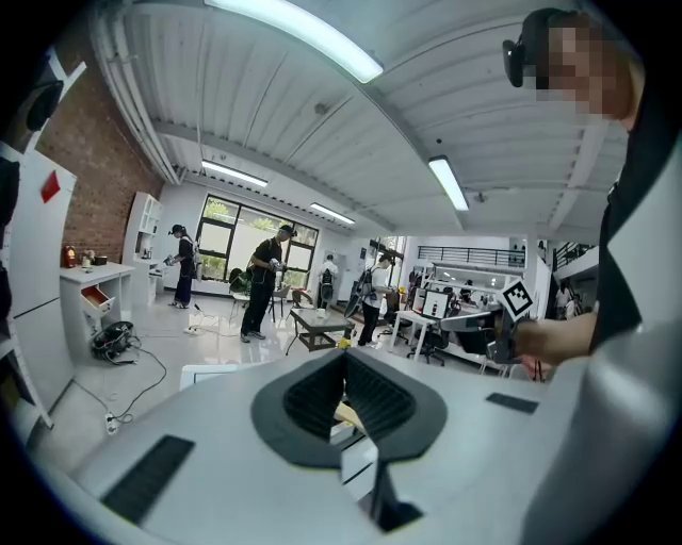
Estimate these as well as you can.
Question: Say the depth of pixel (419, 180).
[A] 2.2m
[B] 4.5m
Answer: [A]

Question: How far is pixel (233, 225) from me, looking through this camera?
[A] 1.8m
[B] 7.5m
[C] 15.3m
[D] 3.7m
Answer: [D]

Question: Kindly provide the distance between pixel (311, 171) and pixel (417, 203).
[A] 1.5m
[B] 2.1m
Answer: [B]

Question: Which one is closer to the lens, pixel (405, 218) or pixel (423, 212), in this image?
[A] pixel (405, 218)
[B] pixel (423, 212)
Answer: [B]

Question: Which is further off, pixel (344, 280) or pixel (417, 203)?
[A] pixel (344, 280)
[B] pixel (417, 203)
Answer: [A]

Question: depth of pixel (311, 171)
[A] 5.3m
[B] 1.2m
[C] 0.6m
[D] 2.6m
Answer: [D]

